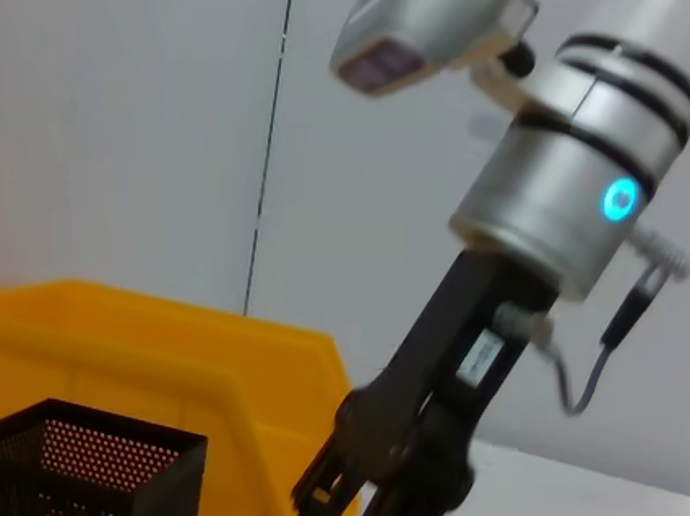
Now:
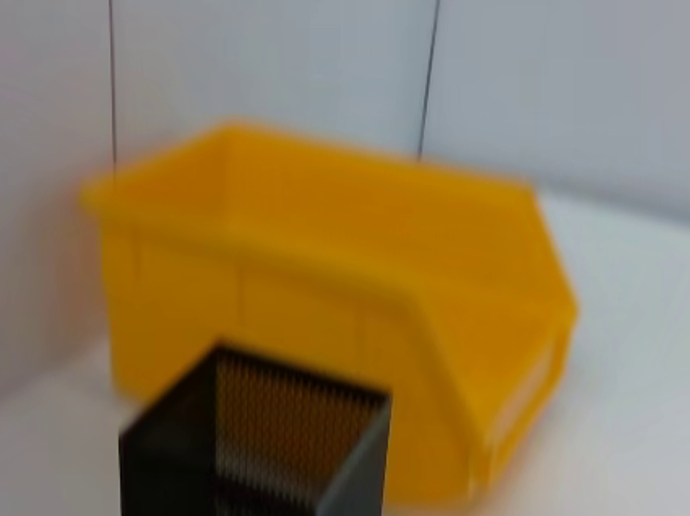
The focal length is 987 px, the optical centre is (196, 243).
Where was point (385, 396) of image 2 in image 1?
[201, 439]
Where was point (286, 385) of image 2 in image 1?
[111, 435]
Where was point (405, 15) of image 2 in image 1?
[229, 234]
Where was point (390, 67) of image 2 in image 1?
[215, 278]
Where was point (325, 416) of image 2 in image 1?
[145, 463]
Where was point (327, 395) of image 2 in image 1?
[148, 442]
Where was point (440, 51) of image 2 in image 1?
[259, 272]
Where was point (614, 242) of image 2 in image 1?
hidden
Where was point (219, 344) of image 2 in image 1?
[51, 399]
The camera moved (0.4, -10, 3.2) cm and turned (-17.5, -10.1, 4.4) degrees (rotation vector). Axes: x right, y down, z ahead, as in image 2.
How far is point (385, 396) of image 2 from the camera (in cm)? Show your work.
Same point in image 1: (201, 439)
Lens distortion: small
With the camera's turn undone = (201, 439) rotated by (17.5, 10.1, -4.4) degrees = (380, 127)
Parallax in y = 127 - 396 = -269 px
Pixels from centre = 127 - 243 = -116 px
Depth = (focal length * move down - pixels from centre * move ahead) / parallax = (987 * (-10) - (-116) * 3.2) / (-269) = (-9870 - (-371.2)) / (-269) = -9498.8 / (-269) = 35.3 cm
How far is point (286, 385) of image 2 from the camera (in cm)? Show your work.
Same point in image 1: (111, 435)
Lens distortion: small
With the camera's turn undone = (111, 435) rotated by (17.5, 10.1, -4.4) degrees = (290, 129)
Parallax in y = 129 - 385 = -256 px
Pixels from centre = 129 - 243 = -114 px
Depth = (focal length * move down - pixels from centre * move ahead) / parallax = (987 * (-10) - (-114) * 3.2) / (-256) = (-9870 - (-364.8)) / (-256) = -9505.2 / (-256) = 37.1 cm
